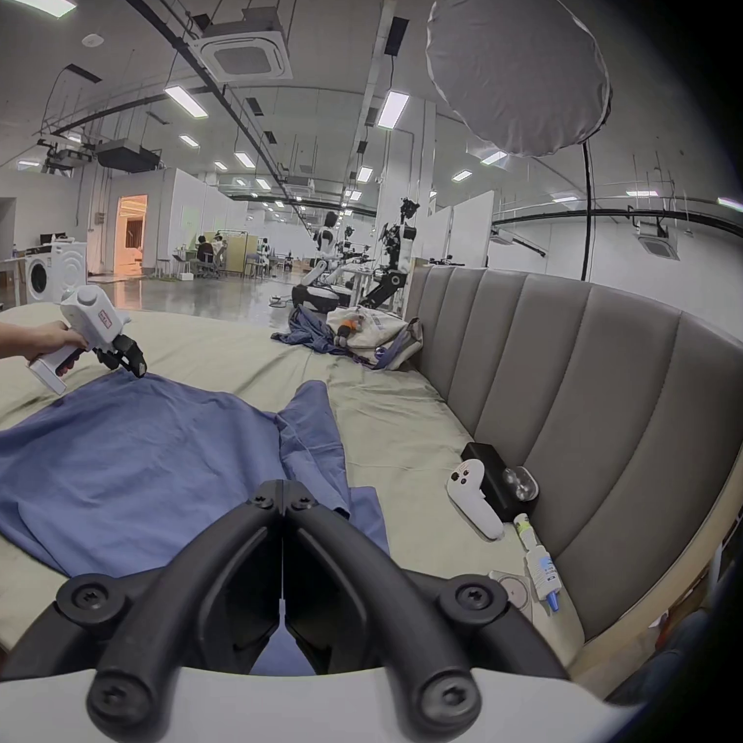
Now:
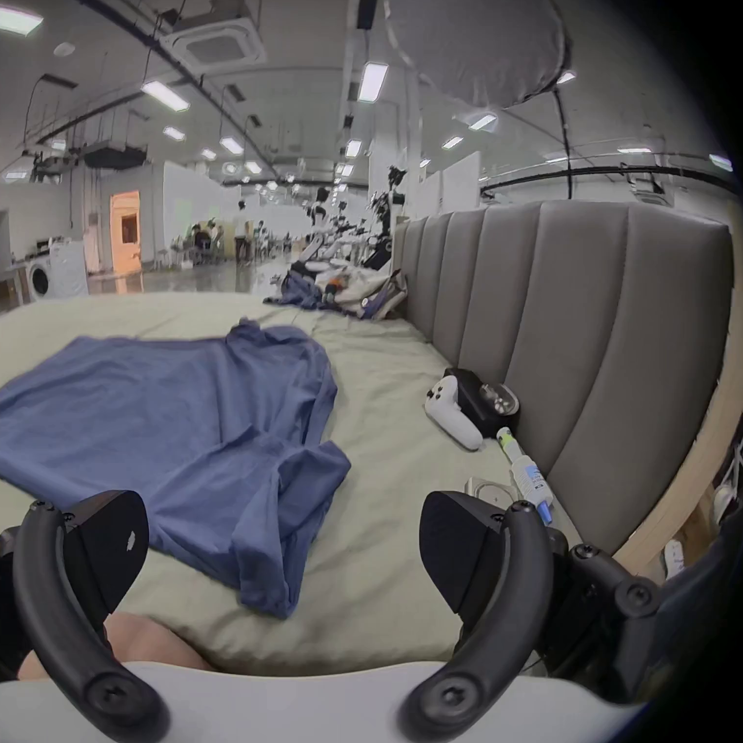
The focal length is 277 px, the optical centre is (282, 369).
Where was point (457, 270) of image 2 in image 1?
[485, 335]
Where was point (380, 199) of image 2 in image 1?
[391, 231]
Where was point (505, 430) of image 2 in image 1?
[523, 516]
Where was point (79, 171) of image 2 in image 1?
[91, 168]
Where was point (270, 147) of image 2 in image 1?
[282, 164]
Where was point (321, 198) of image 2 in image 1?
[329, 223]
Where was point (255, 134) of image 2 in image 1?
[269, 151]
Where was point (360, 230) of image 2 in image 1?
[364, 259]
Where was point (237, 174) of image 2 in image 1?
[247, 189]
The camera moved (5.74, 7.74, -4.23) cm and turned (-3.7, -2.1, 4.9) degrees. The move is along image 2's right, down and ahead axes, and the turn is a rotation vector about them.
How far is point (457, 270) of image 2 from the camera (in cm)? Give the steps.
In image 1: (485, 335)
Lens distortion: too large to triangulate
Depth by eye ≈ 50.5 cm
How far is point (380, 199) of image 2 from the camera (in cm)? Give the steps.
In image 1: (391, 231)
Lens distortion: too large to triangulate
Depth by eye ≈ 219.3 cm
